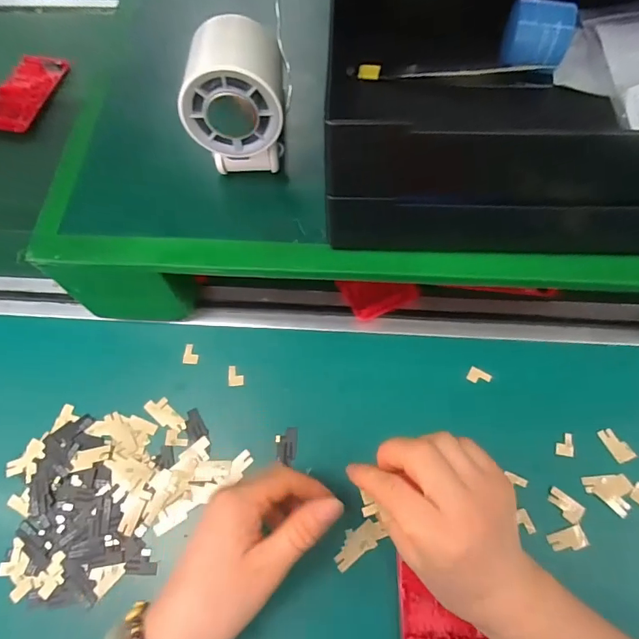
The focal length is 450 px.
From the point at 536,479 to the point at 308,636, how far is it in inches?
8.21

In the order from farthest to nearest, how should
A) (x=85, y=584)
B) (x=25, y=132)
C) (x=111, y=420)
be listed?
(x=25, y=132)
(x=111, y=420)
(x=85, y=584)

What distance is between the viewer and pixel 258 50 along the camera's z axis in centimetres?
28.1

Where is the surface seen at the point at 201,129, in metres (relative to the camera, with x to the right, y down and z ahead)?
(-0.075, -0.120, 0.288)

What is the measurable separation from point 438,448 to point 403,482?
2.7cm

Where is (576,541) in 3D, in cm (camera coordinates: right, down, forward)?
(19.2, 16.5, 33.3)

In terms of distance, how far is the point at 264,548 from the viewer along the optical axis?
0.247 metres

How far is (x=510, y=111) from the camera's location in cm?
29.4

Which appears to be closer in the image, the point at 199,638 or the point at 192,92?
the point at 199,638

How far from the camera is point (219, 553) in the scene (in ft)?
0.805

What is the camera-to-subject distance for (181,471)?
0.358 m

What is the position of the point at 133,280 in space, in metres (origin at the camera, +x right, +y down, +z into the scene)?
(-0.143, -0.030, 0.345)

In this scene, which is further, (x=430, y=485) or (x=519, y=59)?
(x=519, y=59)

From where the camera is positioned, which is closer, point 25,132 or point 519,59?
point 519,59

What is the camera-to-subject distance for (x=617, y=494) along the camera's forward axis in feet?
1.137

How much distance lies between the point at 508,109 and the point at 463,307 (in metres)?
0.184

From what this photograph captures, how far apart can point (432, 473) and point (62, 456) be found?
0.297m

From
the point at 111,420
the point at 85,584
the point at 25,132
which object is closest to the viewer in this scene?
the point at 85,584

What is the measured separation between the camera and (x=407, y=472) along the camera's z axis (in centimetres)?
24.6

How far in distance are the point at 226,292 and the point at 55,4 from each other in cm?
50.9

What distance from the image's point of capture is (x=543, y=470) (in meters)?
0.355

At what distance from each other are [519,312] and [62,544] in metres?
0.434

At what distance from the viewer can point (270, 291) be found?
0.437m
